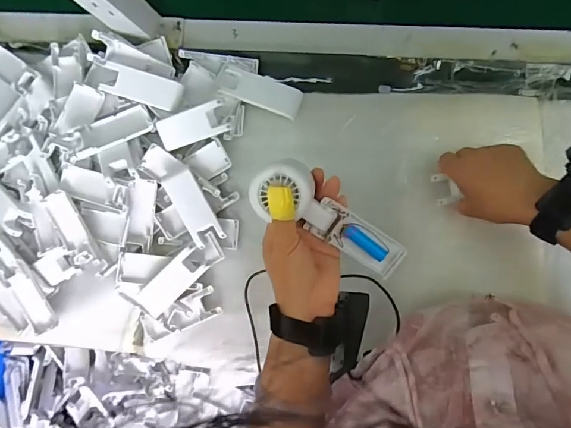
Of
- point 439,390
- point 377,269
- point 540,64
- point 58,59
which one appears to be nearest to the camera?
point 439,390

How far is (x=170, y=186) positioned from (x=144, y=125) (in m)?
0.083

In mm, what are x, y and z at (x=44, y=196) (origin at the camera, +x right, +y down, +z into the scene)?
(-304, -22, 554)

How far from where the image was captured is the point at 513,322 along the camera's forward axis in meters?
0.302

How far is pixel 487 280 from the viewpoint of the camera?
1.663ft

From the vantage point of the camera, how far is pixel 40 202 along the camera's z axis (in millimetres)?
555

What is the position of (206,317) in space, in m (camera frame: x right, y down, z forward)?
(-0.100, 0.133, 0.544)

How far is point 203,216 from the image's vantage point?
52.9cm

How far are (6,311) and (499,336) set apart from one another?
61.2cm

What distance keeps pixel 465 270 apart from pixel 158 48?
1.608 ft

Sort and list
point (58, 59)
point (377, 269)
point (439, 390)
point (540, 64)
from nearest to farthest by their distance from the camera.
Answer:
point (439, 390) < point (377, 269) < point (540, 64) < point (58, 59)

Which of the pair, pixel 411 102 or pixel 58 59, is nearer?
pixel 411 102

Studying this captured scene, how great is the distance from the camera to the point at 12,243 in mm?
565

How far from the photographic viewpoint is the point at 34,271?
0.563 metres

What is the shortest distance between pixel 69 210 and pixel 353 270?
362mm

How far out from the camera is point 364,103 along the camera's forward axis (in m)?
0.528

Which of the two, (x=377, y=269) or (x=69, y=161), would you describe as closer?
(x=377, y=269)

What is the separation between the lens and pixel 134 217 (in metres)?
0.548

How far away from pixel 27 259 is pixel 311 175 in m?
0.408

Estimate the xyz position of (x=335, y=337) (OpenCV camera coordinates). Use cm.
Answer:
(4.6, 11.4, 37.8)

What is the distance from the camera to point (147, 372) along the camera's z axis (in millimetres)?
679

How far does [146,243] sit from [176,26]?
0.294 meters

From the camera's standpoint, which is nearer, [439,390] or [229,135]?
[439,390]
